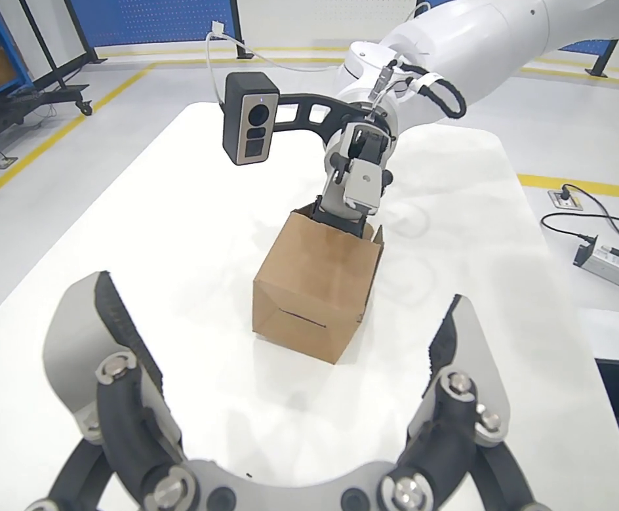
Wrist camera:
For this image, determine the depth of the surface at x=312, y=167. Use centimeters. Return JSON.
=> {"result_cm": 49.1}
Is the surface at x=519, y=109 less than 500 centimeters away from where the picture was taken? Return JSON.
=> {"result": true}
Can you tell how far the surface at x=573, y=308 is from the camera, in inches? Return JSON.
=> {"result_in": 12.9}
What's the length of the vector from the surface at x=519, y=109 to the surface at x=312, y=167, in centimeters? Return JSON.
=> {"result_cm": 229.2}
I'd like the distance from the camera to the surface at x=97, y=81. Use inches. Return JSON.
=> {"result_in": 104.7}
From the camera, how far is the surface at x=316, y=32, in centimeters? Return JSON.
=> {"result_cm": 272.4}
